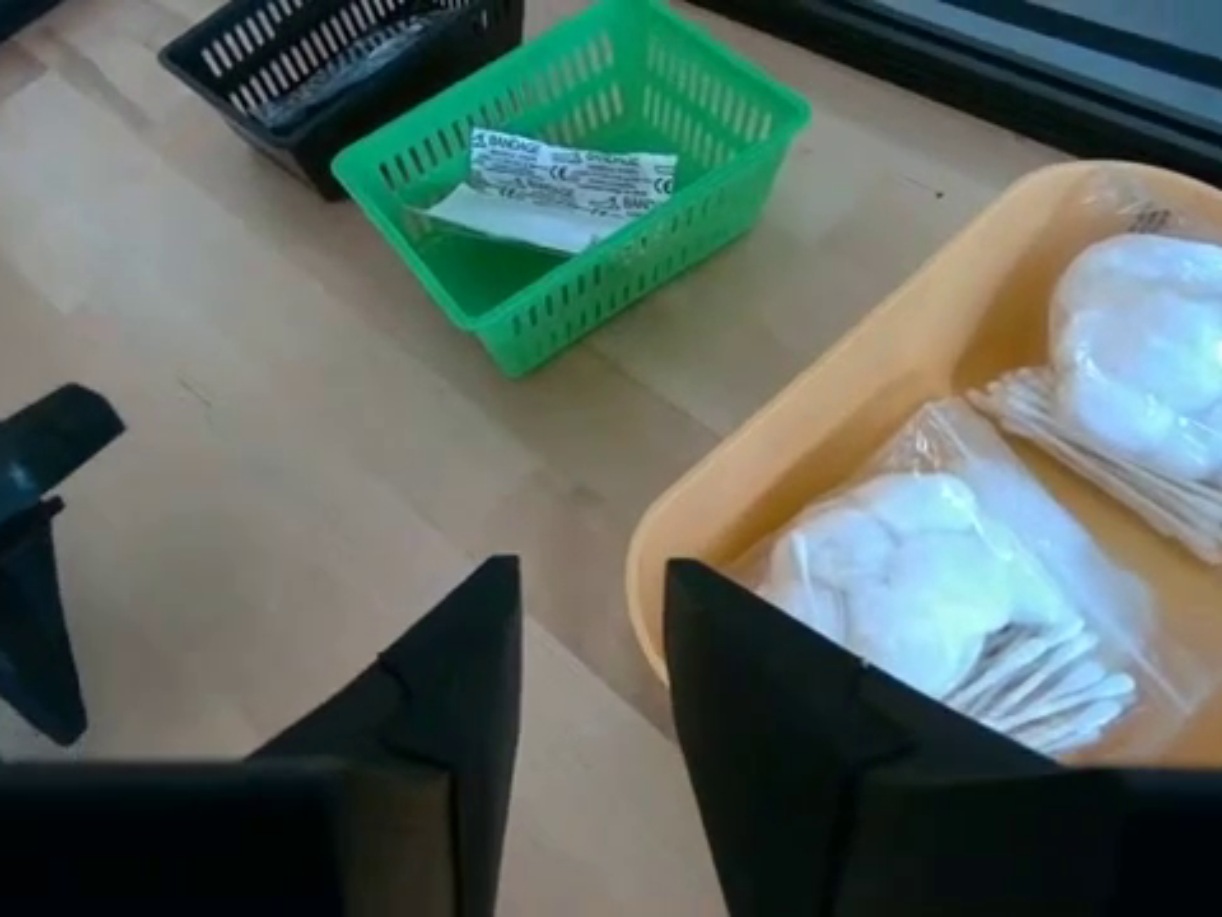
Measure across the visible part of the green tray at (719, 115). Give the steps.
Actual size: about 11.9 cm
Edges: (515, 51), (665, 285)
Size in the image = sqrt((665 - 515)^2 + (285 - 51)^2) = 278 px
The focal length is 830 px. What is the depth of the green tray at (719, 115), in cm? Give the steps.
Distance from the camera = focal length * actual size / size in the image = 830 * 11.9 / 278 = 35.5 cm
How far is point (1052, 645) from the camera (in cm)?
21.3
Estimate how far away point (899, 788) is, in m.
0.055
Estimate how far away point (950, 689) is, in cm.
21.2
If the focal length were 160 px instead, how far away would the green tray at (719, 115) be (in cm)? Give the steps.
Distance from the camera = focal length * actual size / size in the image = 160 * 11.9 / 278 = 6.8 cm
